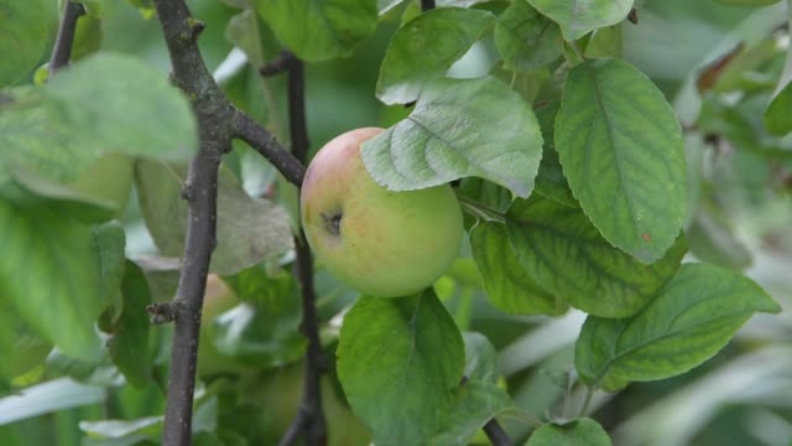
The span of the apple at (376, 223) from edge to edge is 0.06 m.
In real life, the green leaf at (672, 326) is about 0.07 m long.
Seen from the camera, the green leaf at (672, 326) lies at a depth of 0.66 m.
